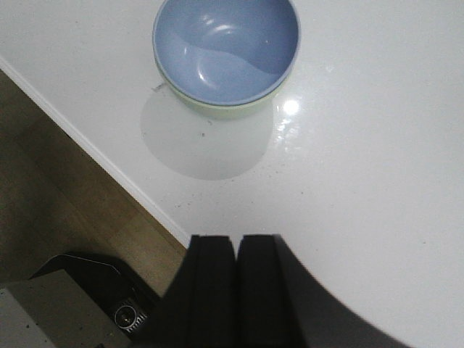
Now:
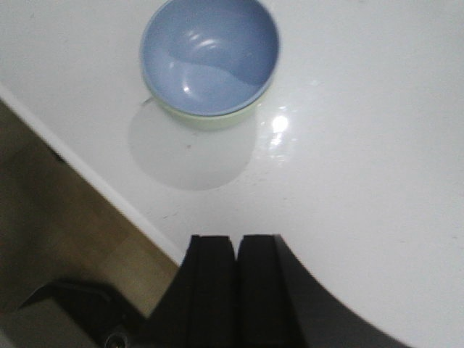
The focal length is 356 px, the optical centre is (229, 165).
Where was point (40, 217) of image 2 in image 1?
[51, 190]
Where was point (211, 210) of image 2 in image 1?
[224, 201]
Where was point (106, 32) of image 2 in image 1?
[120, 13]
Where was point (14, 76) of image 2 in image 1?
[27, 57]
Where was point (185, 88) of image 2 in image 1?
[200, 75]
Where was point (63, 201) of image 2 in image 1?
[74, 175]
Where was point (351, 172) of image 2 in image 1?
[367, 167]
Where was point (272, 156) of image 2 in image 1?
[289, 148]
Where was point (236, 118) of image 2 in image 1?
[252, 109]
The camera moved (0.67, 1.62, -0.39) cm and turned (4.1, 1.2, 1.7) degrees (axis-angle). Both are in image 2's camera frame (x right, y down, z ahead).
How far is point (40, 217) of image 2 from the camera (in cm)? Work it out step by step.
In image 1: (51, 190)
Lens distortion: small
Corrected for the turn = (51, 190) rotated by (-4.1, -1.2, -1.7) degrees = (41, 222)
Disparity in y = 222 - 217 = 5 px, too small to triangulate
Estimated depth ≈ 112.1 cm
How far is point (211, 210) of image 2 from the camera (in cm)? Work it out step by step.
In image 1: (224, 201)
Lens distortion: small
Corrected for the turn = (224, 201) rotated by (-4.1, -1.2, -1.7) degrees = (218, 227)
Disparity in y = 227 - 210 = 17 px
Pixels from centre = 227 - 165 = 62 px
Depth = (focal length · move down - pixels from centre · move ahead) / disparity = (356 · 1.62 - 62 · (-0.39)) / 17 = (576.72 - (-24.18)) / 17 = 600.9 / 17 = 35.3 cm
